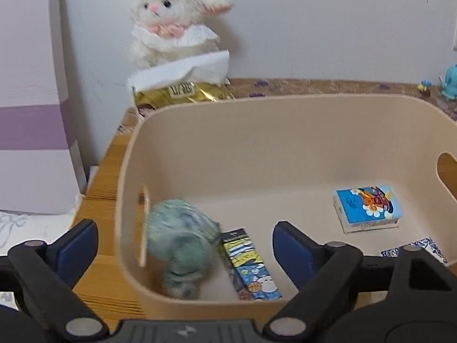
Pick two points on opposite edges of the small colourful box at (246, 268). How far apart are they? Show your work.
Actual size ≈ 3.0 cm
Opposite edges: (230, 278), (262, 260)
Apparent size = √((262 - 230)² + (278 - 260)²) = 37 px
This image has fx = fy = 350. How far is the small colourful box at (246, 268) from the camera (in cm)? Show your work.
Distance = focal length · actual size / apparent size = 350 · 3.0 / 37 = 28.4 cm
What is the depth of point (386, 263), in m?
0.085
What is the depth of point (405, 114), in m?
0.313
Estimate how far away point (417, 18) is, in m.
0.540
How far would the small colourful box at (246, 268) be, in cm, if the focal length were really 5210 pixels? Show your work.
Distance = focal length · actual size / apparent size = 5210 · 3.0 / 37 = 422.4 cm
